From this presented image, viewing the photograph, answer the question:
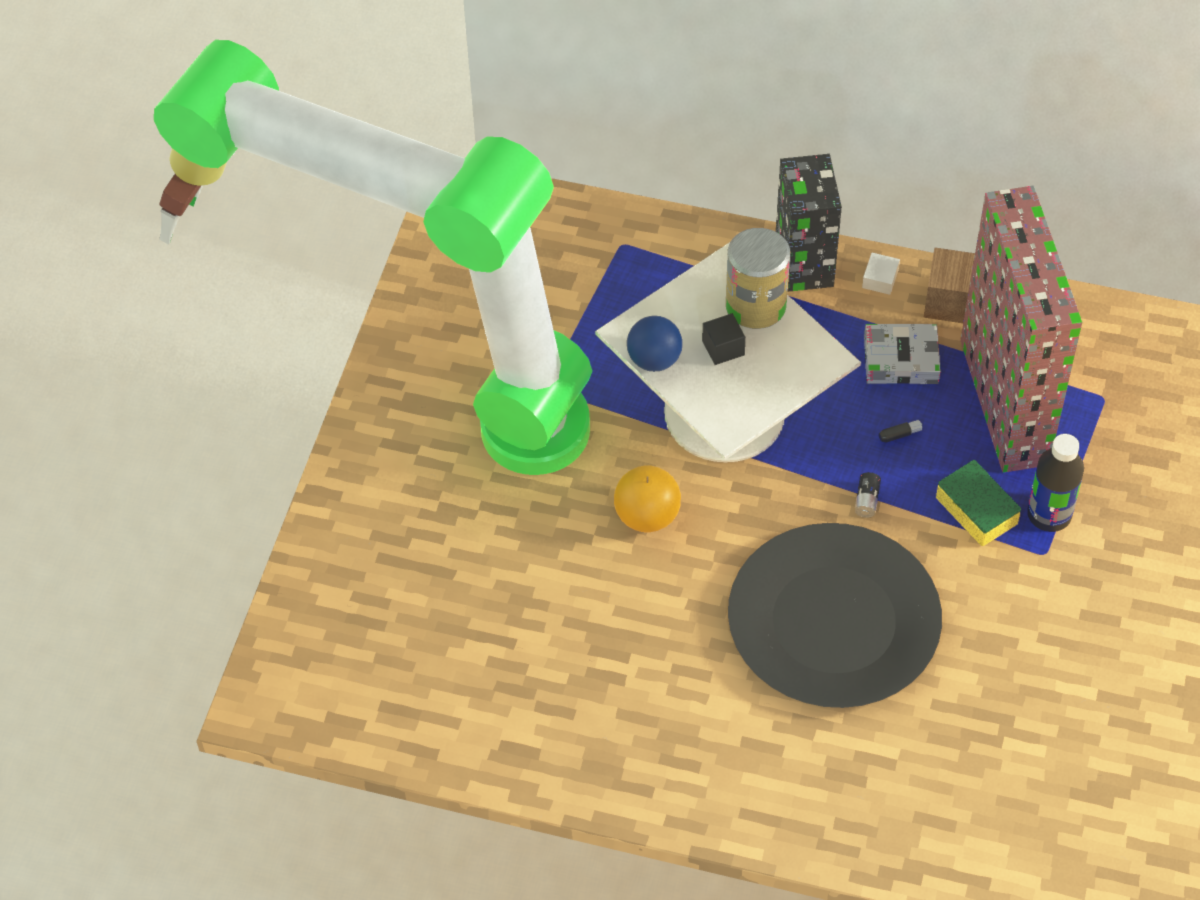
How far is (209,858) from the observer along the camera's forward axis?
3607 mm

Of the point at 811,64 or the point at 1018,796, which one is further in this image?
the point at 811,64

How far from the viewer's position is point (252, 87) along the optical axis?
297.0 cm

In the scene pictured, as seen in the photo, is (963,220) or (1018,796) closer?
(1018,796)

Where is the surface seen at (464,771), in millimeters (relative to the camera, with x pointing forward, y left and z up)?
(2923, 155, -367)

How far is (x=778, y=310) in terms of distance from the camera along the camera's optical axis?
307.4cm

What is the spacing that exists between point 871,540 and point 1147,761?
0.416 meters

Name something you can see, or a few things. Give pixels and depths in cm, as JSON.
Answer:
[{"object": "sponge", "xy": [978, 502], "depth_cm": 307.4}, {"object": "ball", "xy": [654, 343], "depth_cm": 300.8}]

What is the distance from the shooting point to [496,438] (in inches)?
123.51

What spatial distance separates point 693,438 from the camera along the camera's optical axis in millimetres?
3165

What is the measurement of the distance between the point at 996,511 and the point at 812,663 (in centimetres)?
29.7

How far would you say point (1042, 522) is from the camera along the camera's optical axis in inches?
121.20

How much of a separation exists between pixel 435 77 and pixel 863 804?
6.386 feet

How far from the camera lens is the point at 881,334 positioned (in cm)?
322.6

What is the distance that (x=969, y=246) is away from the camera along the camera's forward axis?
363.8cm

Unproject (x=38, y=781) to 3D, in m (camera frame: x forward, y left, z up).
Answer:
(3.679, 0.807, -0.476)

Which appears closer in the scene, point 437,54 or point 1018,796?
point 1018,796

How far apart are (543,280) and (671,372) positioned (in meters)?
0.330
